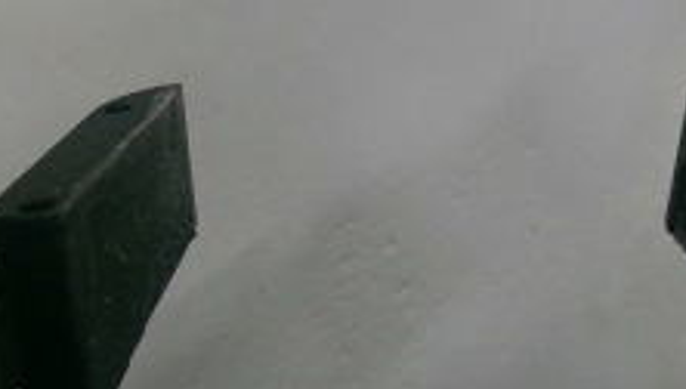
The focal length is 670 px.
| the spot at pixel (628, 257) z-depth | 5.4 inches |
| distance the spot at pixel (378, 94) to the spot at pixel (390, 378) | 2.4 inches |
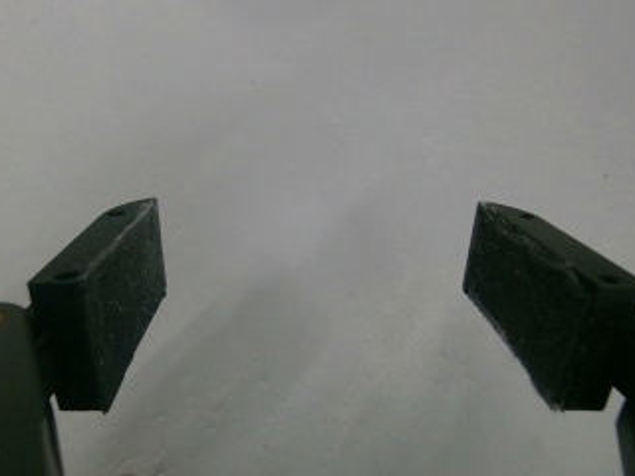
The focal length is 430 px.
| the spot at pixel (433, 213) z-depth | 6.5 inches |
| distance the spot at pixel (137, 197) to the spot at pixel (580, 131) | 7.2 inches |
